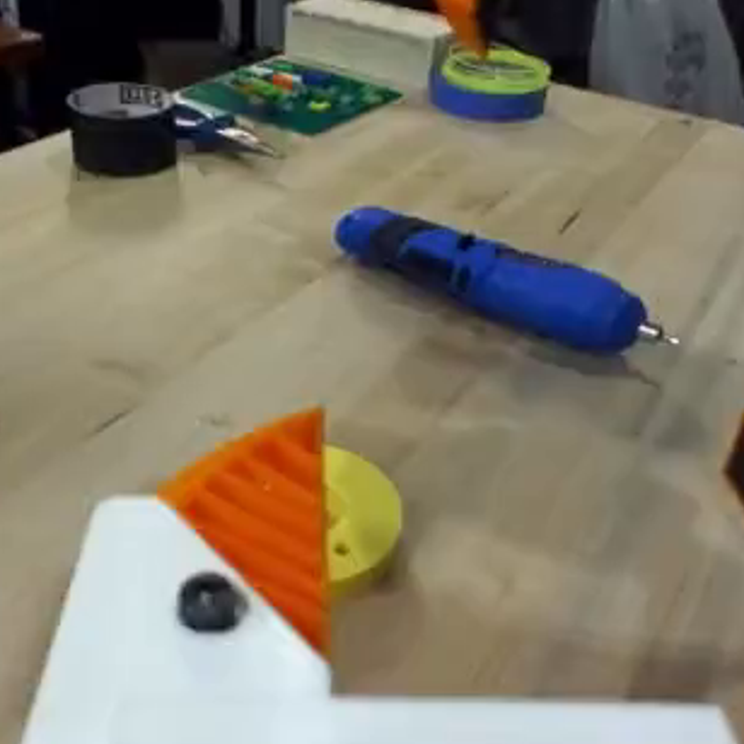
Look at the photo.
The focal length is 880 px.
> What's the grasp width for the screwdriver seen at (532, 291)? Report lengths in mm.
Probably around 45 millimeters.
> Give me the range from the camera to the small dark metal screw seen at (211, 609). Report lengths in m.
0.132 meters from the camera.
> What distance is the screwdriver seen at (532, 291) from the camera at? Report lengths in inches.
It's 20.5 inches away.
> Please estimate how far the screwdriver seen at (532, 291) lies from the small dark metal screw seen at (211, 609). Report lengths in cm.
That's roughly 42.4 centimeters.
